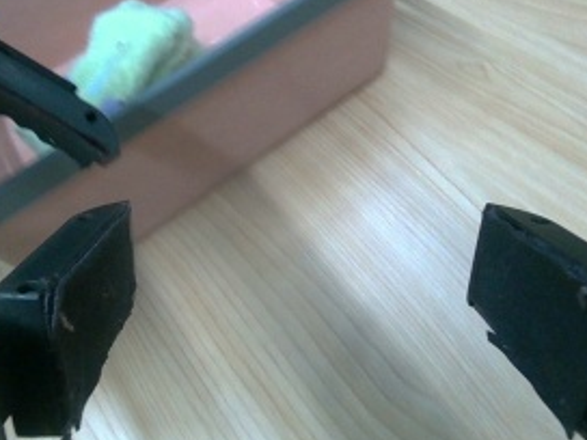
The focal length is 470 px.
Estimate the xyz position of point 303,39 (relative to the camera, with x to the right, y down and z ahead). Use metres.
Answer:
(0.004, -0.084, 0.218)

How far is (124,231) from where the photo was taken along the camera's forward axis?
8.6 centimetres

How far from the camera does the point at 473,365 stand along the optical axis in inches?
7.88

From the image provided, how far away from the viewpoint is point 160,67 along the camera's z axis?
0.246 meters

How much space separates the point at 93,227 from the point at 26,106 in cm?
6.0

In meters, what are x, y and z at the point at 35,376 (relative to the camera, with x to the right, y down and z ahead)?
(-0.036, 0.022, 0.063)

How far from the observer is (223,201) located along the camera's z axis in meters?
0.256

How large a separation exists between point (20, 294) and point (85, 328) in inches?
0.53

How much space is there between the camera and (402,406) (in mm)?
195

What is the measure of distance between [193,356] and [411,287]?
0.105 meters

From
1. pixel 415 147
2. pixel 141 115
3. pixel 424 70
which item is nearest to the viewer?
pixel 141 115

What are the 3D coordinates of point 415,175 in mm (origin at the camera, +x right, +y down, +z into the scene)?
(63, -23, 249)

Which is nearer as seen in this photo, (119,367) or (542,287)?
(542,287)

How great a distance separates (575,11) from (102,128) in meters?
0.294

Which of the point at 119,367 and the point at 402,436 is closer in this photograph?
the point at 402,436

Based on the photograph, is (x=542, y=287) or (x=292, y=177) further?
(x=292, y=177)

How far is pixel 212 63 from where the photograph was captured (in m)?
0.188

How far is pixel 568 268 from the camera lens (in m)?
0.075

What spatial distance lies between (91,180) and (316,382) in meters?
0.130

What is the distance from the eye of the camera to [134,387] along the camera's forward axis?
0.694 ft

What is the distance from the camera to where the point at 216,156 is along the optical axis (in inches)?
9.37

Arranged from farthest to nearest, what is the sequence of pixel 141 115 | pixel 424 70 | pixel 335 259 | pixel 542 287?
pixel 424 70
pixel 335 259
pixel 141 115
pixel 542 287
